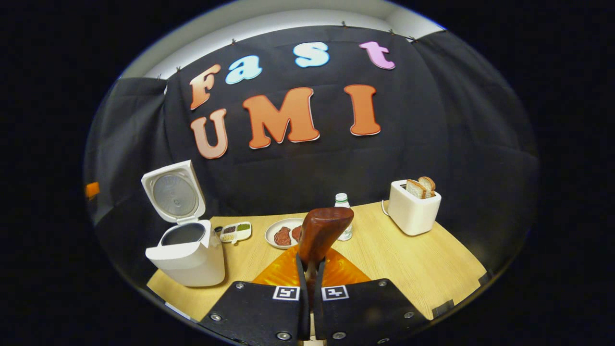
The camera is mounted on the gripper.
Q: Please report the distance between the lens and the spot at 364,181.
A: about 79.6 centimeters
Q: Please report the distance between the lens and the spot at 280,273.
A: about 8.2 centimeters
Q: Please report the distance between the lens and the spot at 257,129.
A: about 73.1 centimeters
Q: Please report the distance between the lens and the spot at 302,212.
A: about 87.6 centimeters
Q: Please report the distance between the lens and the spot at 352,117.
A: about 69.3 centimeters
